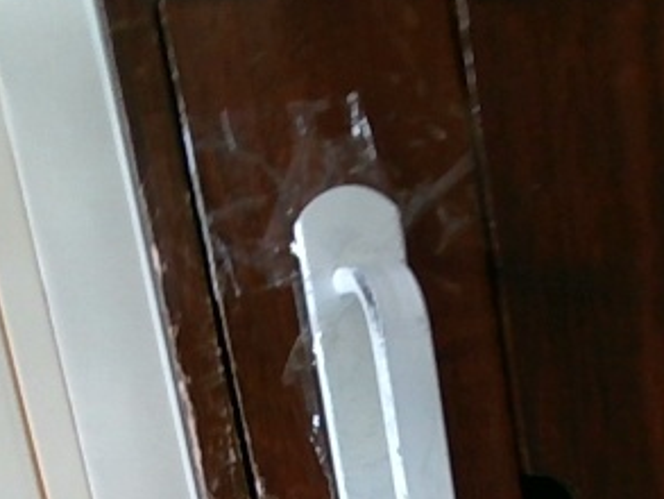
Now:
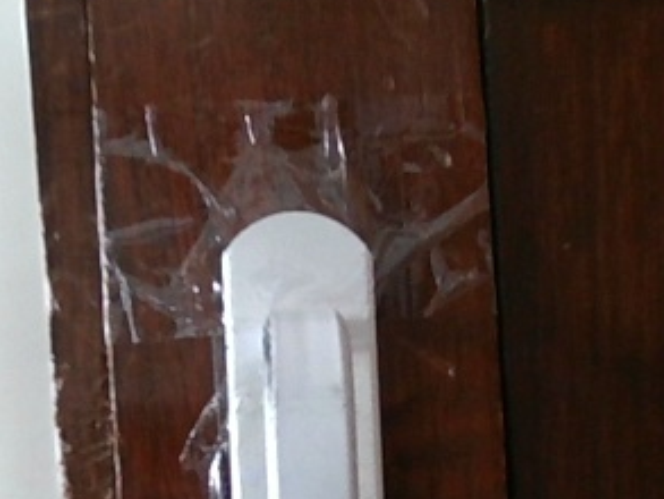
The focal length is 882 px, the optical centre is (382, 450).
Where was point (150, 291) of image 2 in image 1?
[245, 255]
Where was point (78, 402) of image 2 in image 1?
[191, 343]
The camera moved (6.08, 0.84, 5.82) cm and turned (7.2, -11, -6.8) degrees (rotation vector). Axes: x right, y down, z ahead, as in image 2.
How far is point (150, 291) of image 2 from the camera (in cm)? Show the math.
Match in image 1: (245, 255)
Lens distortion: small
Without the rotation = (245, 255) rotated by (-7.2, 11, 6.8) degrees = (433, 366)
Shift in x = 433 − 150 = 283 px
Pixels from centre = 433 − 382 = 51 px
Depth = (focal length × move right − pixels from centre × move ahead) ÷ shift = (882 × 6.08 − 51 × 5.82) ÷ 283 = (5362.56 − 296.82) ÷ 283 = 5065.74 ÷ 283 = 17.9 cm
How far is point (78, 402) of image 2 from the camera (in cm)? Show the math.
Match in image 1: (191, 343)
Lens distortion: small
Without the rotation = (191, 343) rotated by (-7.2, 11, 6.8) degrees = (371, 444)
Shift in x = 371 − 78 = 293 px
Pixels from centre = 371 − 382 = -11 px
Depth = (focal length × move right − pixels from centre × move ahead) ÷ shift = (882 × 6.08 − (-11) × 5.82) ÷ 293 = (5362.56 − (-64.02)) ÷ 293 = 5426.58 ÷ 293 = 18.5 cm
